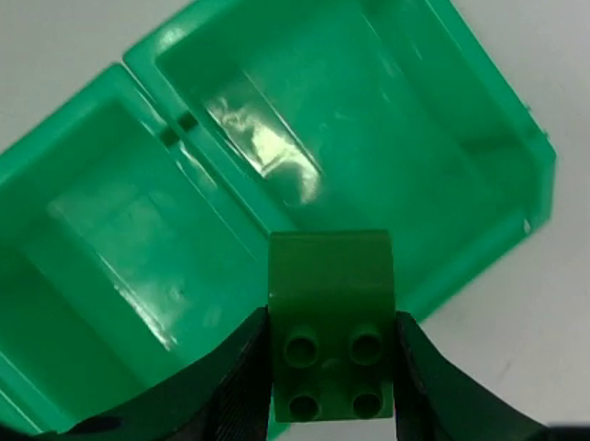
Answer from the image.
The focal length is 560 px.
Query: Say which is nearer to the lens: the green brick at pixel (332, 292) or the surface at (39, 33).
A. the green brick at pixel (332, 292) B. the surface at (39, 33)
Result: A
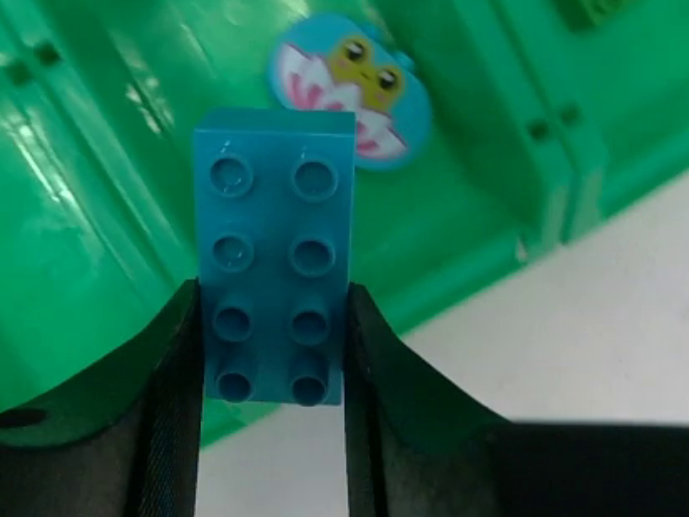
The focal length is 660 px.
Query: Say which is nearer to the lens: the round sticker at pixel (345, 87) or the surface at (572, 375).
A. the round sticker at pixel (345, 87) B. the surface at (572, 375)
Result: A
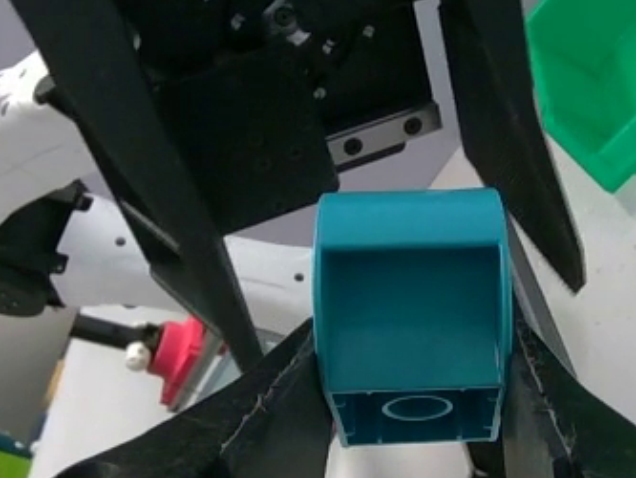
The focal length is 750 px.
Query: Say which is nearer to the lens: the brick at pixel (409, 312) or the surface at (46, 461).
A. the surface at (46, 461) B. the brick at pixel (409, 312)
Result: B
